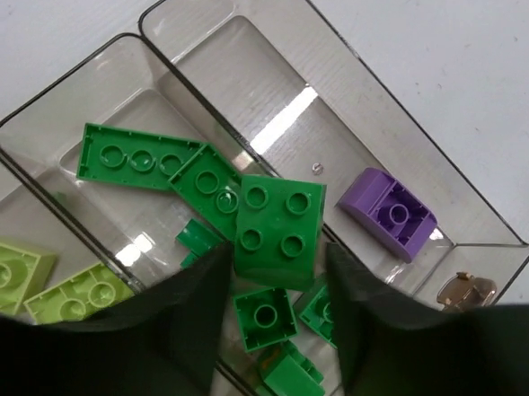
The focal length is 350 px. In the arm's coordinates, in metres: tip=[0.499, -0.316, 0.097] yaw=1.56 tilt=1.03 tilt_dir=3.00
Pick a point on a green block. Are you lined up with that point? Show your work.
Green block: at (119, 156)
Spot straight below the gripper: (276, 249)
Error right in the picture ≈ -0.081 m
Error up in the picture ≈ 0.054 m
Picture right, in the arm's axes = (cos(yaw), sin(yaw)) = (cos(1.56), sin(1.56)) = (0.011, 1.000)
Picture up, in the arm's axes = (-sin(yaw), cos(yaw)) = (-1.000, 0.011)
Move = error right * picture right + error up * picture up = -0.081 * (0.011, 1.000) + 0.054 * (-1.000, 0.011) = (-0.055, -0.080) m
New position = tip + move = (0.499, -0.316) + (-0.055, -0.080) = (0.444, -0.396) m
Distance to move = sqrt((-0.055)^2 + (-0.080)^2) = 0.097 m
Lined up (within 0.02 m)? 0.097 >= 0.02, so no
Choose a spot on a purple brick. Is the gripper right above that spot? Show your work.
Purple brick: at (386, 208)
Spot straight below the gripper: (276, 249)
Error right in the picture ≈ 0.079 m
Error up in the picture ≈ 0.027 m
Picture right, in the arm's axes = (cos(yaw), sin(yaw)) = (cos(1.56), sin(1.56)) = (0.011, 1.000)
Picture up, in the arm's axes = (-sin(yaw), cos(yaw)) = (-1.000, 0.011)
Move = error right * picture right + error up * picture up = 0.079 * (0.011, 1.000) + 0.027 * (-1.000, 0.011) = (-0.026, 0.079) m
New position = tip + move = (0.499, -0.316) + (-0.026, 0.079) = (0.473, -0.237) m
Distance to move = sqrt((-0.026)^2 + 0.079^2) = 0.083 m
Lined up (within 0.02 m)? 0.083 >= 0.02, so no
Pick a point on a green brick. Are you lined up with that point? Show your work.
Green brick: at (207, 181)
Spot straight below the gripper: (276, 249)
Error right in the picture ≈ -0.031 m
Error up in the picture ≈ 0.039 m
Picture right, in the arm's axes = (cos(yaw), sin(yaw)) = (cos(1.56), sin(1.56)) = (0.011, 1.000)
Picture up, in the arm's axes = (-sin(yaw), cos(yaw)) = (-1.000, 0.011)
Move = error right * picture right + error up * picture up = -0.031 * (0.011, 1.000) + 0.039 * (-1.000, 0.011) = (-0.039, -0.031) m
New position = tip + move = (0.499, -0.316) + (-0.039, -0.031) = (0.460, -0.347) m
Distance to move = sqrt((-0.039)^2 + (-0.031)^2) = 0.050 m
Lined up (within 0.02 m)? 0.050 >= 0.02, so no
